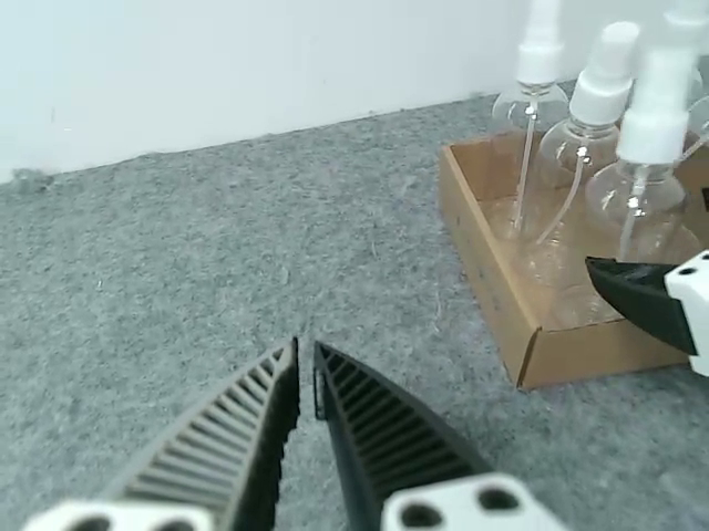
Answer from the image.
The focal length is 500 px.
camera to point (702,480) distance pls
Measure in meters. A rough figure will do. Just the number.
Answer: 0.23
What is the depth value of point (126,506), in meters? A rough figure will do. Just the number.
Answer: 0.07
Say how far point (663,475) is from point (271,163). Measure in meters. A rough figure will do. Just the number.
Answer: 0.34
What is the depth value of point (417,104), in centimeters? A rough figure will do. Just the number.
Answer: 50
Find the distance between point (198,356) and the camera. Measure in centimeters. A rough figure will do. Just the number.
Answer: 30
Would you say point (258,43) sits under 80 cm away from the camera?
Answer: yes
